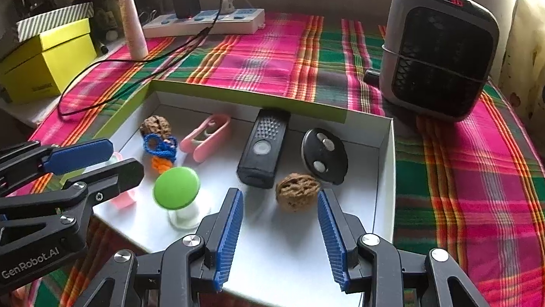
The plaid cloth sits 156 mm from the camera.
The width of the black remote @ x=257, y=168 is 26 mm.
The black remote @ x=257, y=168 is at a depth of 161 mm.
